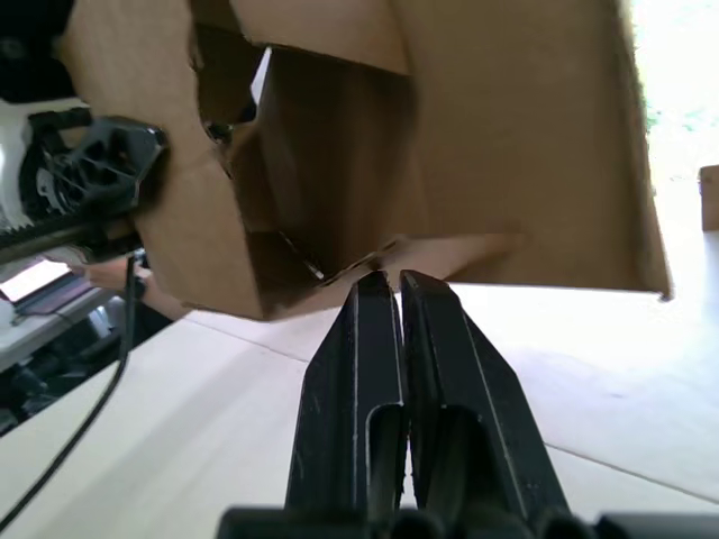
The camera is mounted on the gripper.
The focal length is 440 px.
(1) How far away does the surface at <27, 128> sit from the point where this was shot? Use centimeters.
Solution: 15.9 centimeters
(2) What's the camera's distance to the surface at <201, 478>? Use centimeters.
Solution: 35.8 centimeters
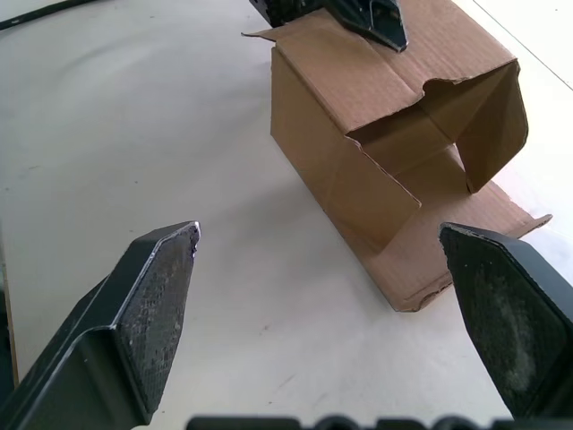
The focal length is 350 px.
(3) How far away does the surface at <35, 155> sit from the point where this was shot? Use centimeters.
Solution: 19.7 centimeters
(4) What's the camera's distance to the surface at <117, 106>? Use centimeters.
Solution: 21.4 centimeters
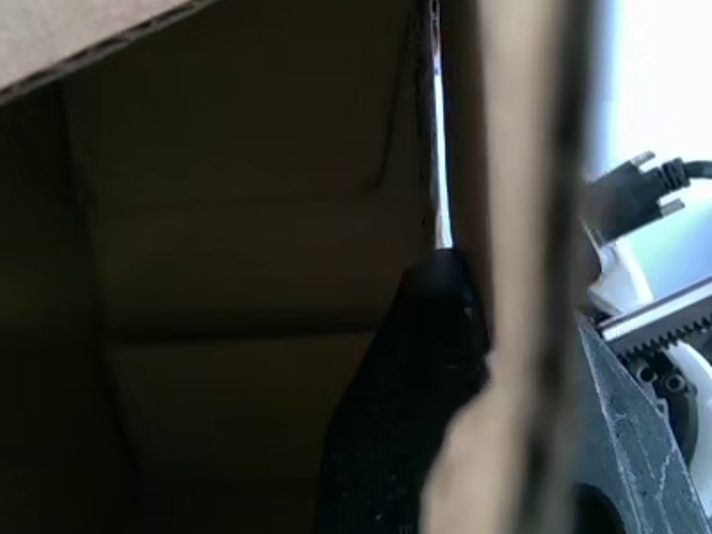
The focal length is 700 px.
(5) How far away does the surface at <376, 449> sit from the point where this was shot? Use centimeters.
Solution: 7.9 centimeters
(6) What's the camera's distance to the surface at <577, 104>? Use centimeters.
Solution: 6.9 centimeters
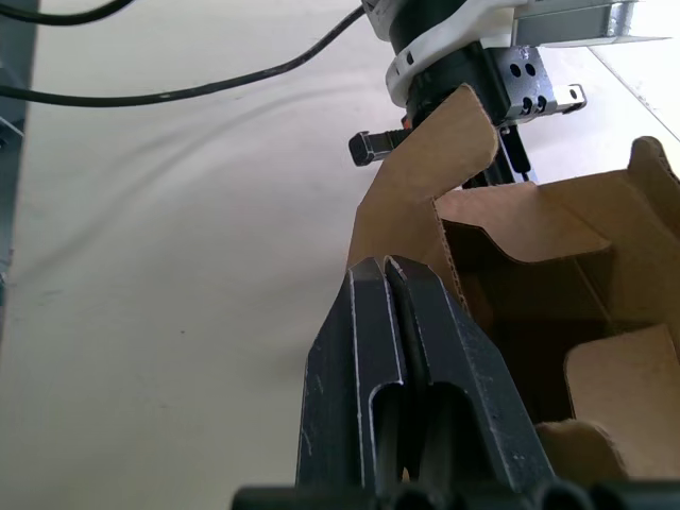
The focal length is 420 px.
(7) How far away does the surface at <496, 61> sit from the point where this was shot? Use centimeters.
Solution: 15.6 centimeters
(8) What's the camera's distance to the surface at <639, 304>? Use centimeters.
Solution: 10.5 centimeters
